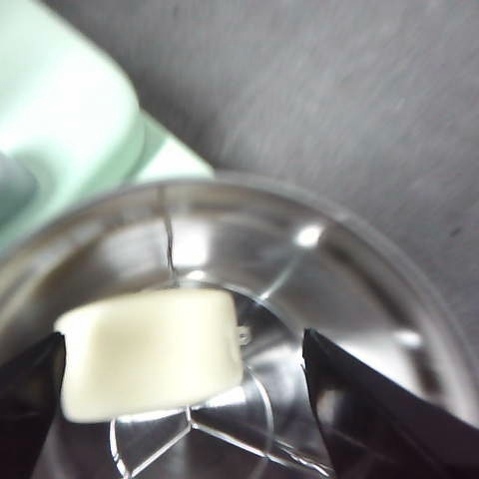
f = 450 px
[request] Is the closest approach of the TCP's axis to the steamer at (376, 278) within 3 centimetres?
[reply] No
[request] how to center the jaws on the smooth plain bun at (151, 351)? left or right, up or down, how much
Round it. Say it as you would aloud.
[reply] Left one centimetre; down one centimetre
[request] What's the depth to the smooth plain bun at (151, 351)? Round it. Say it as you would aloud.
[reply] Thirteen centimetres
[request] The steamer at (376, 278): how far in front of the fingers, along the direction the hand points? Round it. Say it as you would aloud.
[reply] One centimetre
